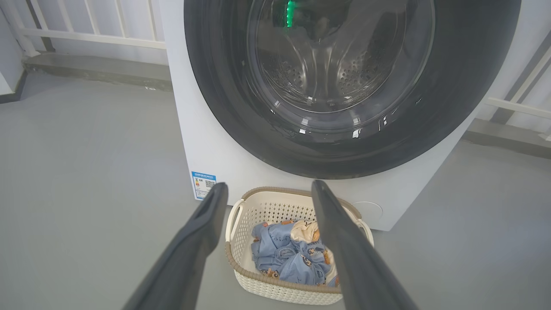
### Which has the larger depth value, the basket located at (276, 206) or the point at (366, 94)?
basket located at (276, 206)

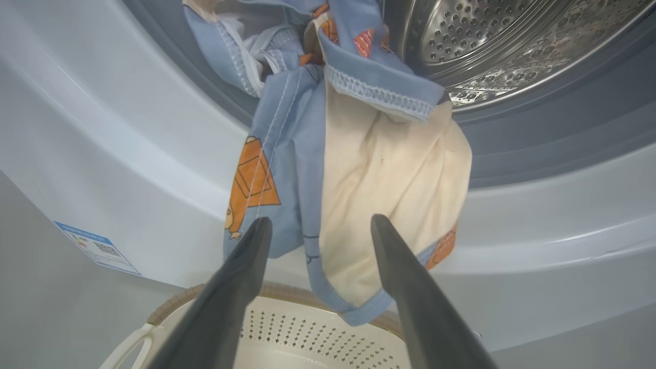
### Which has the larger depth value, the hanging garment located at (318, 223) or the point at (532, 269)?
point at (532, 269)

